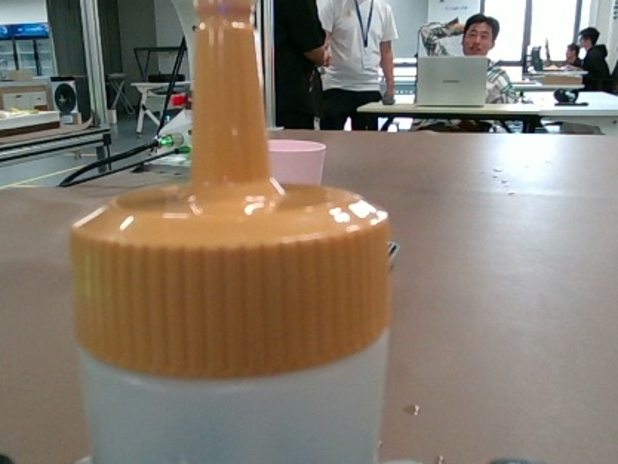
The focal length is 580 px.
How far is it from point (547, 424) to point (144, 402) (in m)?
0.30

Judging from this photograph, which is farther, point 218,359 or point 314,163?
point 314,163

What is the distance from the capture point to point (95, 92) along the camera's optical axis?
1946 mm

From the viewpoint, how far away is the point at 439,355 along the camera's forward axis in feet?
1.30

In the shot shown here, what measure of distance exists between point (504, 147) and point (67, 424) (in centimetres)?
124.0

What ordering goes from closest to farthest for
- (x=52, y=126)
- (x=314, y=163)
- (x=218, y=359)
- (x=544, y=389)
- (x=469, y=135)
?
1. (x=218, y=359)
2. (x=544, y=389)
3. (x=314, y=163)
4. (x=469, y=135)
5. (x=52, y=126)

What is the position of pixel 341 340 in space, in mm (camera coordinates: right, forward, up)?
(4, 80, -15)

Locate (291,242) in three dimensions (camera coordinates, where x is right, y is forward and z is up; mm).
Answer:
(-2, 74, -1)

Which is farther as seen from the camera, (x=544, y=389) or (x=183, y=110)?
(x=183, y=110)

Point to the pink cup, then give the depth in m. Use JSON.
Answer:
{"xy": [297, 160], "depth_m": 0.493}

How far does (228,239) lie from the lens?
0.07 m

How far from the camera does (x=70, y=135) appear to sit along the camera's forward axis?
71.47 inches

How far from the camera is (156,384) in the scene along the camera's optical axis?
0.250 feet

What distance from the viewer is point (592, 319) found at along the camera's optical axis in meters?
0.45

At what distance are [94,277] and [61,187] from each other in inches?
36.62

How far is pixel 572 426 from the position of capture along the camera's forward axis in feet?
1.04

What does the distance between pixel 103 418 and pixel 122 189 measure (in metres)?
0.87

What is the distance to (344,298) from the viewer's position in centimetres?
8.0
